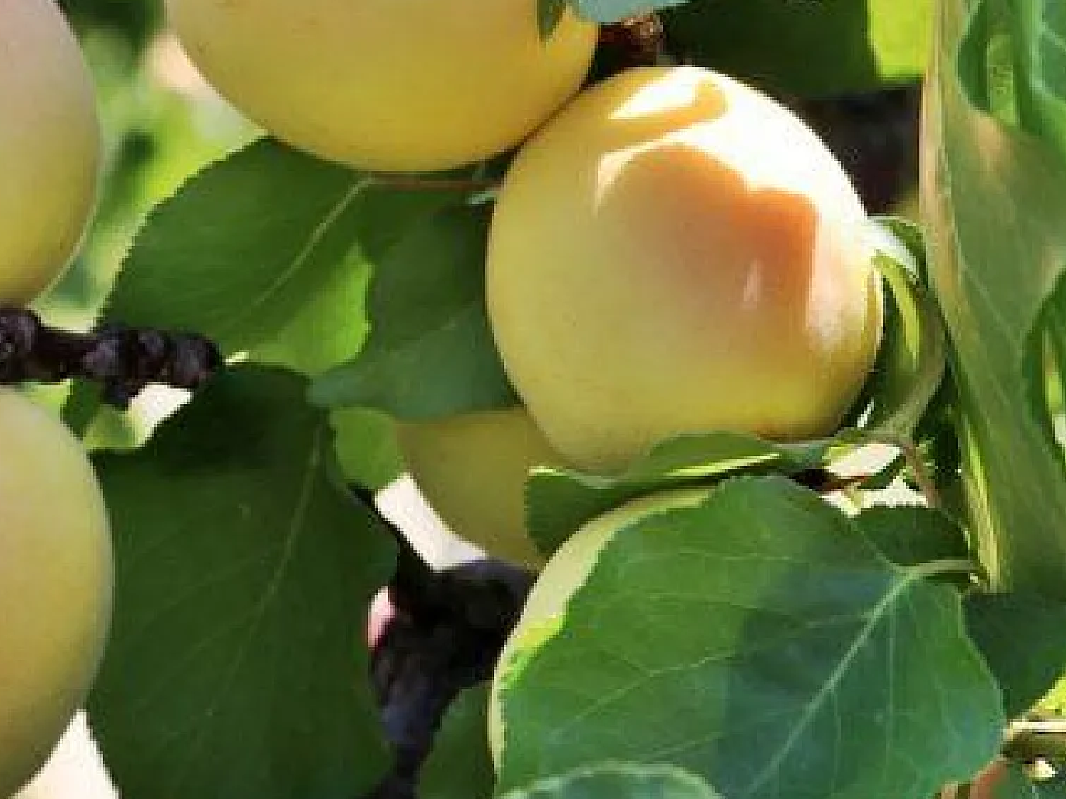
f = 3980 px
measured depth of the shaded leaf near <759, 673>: 0.430 m.
